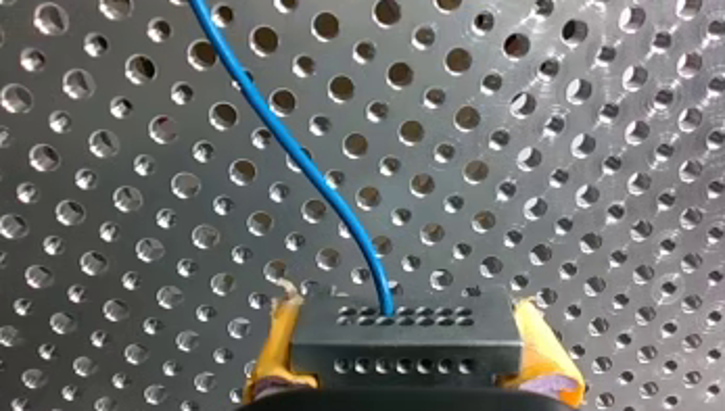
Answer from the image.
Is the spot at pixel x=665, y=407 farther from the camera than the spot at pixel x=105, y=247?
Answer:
yep
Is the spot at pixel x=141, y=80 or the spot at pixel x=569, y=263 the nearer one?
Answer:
the spot at pixel x=141, y=80
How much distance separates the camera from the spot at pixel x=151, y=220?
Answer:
22.4 centimetres
